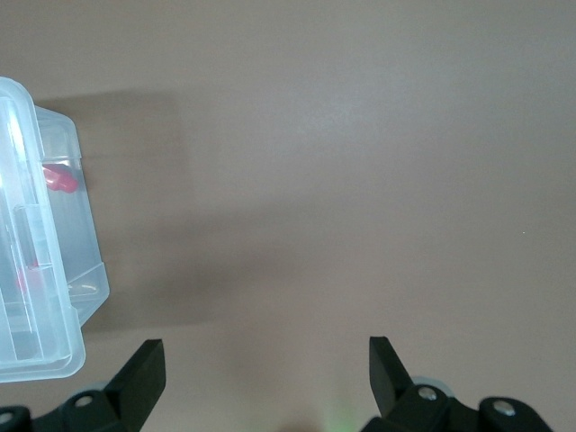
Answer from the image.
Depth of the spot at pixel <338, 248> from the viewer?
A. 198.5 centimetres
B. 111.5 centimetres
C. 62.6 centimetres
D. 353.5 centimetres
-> C
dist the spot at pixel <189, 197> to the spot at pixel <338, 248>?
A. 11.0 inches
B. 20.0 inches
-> A
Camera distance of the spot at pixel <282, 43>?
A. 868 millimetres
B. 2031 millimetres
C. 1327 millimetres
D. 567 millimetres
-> D
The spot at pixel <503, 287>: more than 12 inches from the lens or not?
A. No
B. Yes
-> B
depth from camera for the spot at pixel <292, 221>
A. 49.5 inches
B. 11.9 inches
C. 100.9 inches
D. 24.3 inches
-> D
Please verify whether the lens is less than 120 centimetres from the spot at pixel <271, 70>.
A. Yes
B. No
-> A
